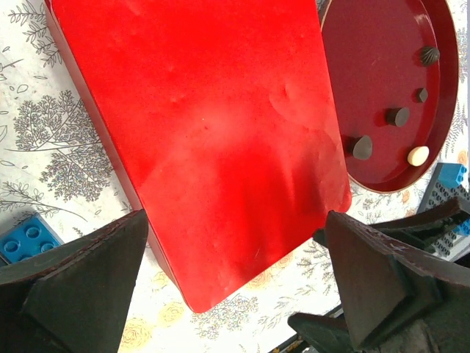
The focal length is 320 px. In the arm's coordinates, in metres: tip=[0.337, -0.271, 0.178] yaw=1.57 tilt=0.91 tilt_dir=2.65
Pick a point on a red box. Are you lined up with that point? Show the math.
Red box: at (200, 73)
Going straight down, the gripper lands at: (169, 193)
Gap right in the image ~ 0.024 m
Gap up in the image ~ 0.088 m
Image right, in the arm's axes = (cos(yaw), sin(yaw)) = (cos(1.57), sin(1.57)) = (0.001, 1.000)
Image up, in the arm's axes = (-sin(yaw), cos(yaw)) = (-1.000, 0.001)
Move = gap right * image right + gap up * image up = 0.024 * (0.001, 1.000) + 0.088 * (-1.000, 0.001) = (-0.088, 0.024) m
New position = tip + move = (0.337, -0.271) + (-0.088, 0.024) = (0.249, -0.247) m
Distance to move = sqrt((-0.088)**2 + 0.024**2) = 0.091 m
Lined up (within 0.02 m)? 0.091 >= 0.02, so no
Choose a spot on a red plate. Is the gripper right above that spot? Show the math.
Red plate: at (377, 31)
Going straight down, the gripper lands at: (169, 193)
Gap right in the image ~ 0.306 m
Gap up in the image ~ 0.188 m
Image right, in the arm's axes = (cos(yaw), sin(yaw)) = (cos(1.57), sin(1.57)) = (0.001, 1.000)
Image up, in the arm's axes = (-sin(yaw), cos(yaw)) = (-1.000, 0.001)
Move = gap right * image right + gap up * image up = 0.306 * (0.001, 1.000) + 0.188 * (-1.000, 0.001) = (-0.188, 0.306) m
New position = tip + move = (0.337, -0.271) + (-0.188, 0.306) = (0.149, 0.035) m
Distance to move = sqrt((-0.188)**2 + 0.306**2) = 0.359 m
Lined up (within 0.02 m)? 0.359 >= 0.02, so no
